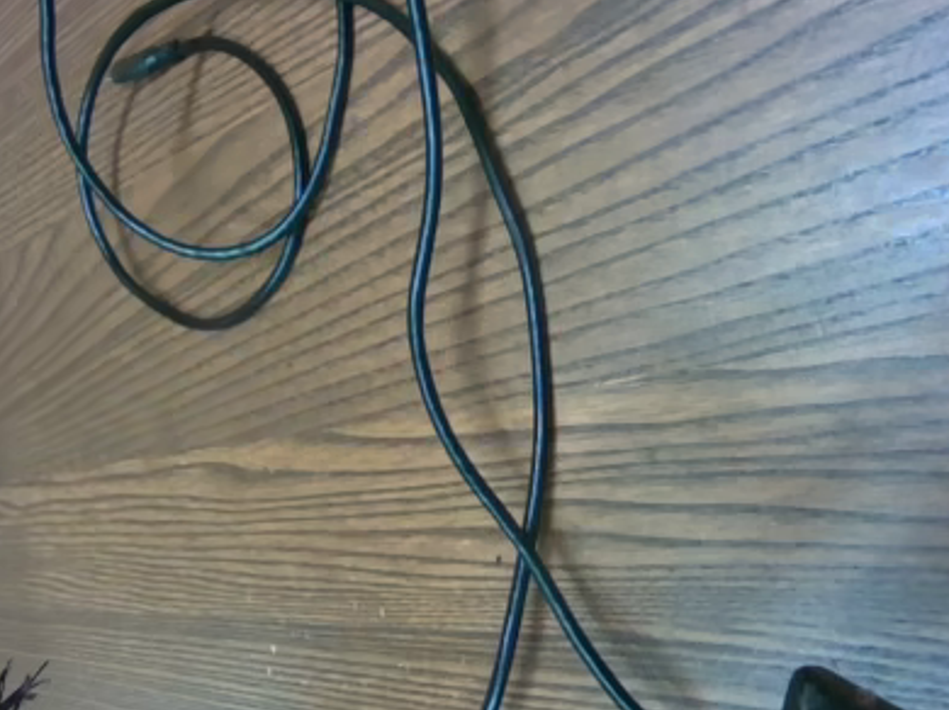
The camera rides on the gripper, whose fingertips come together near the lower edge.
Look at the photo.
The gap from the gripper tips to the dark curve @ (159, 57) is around thirty centimetres.
